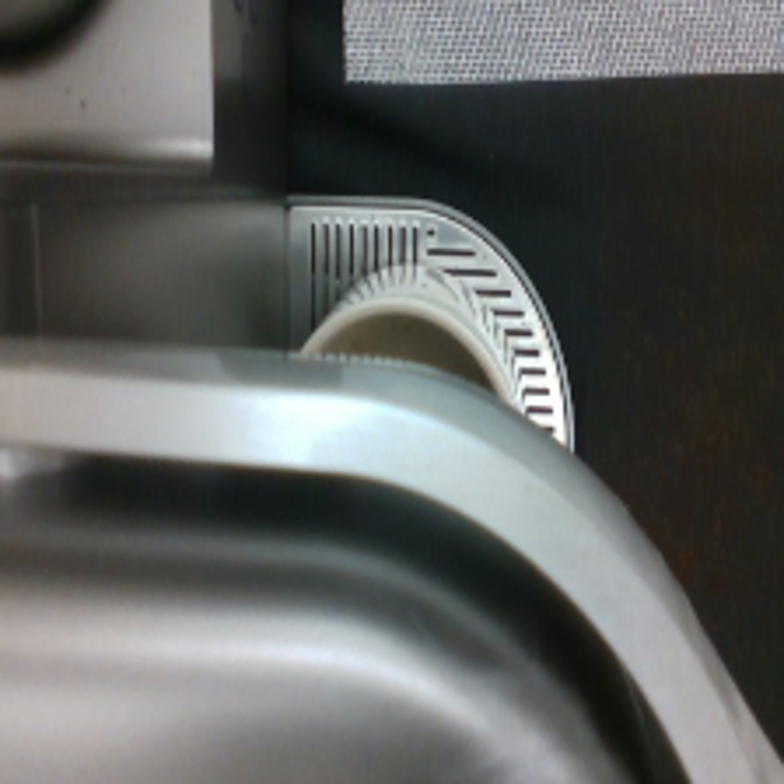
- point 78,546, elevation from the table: 29 cm
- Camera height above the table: 40 cm
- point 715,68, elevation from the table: 0 cm
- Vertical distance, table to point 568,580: 29 cm
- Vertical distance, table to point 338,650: 30 cm
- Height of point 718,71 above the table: 0 cm
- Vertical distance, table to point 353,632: 30 cm
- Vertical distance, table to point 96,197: 21 cm
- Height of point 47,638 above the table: 30 cm
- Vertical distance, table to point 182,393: 29 cm
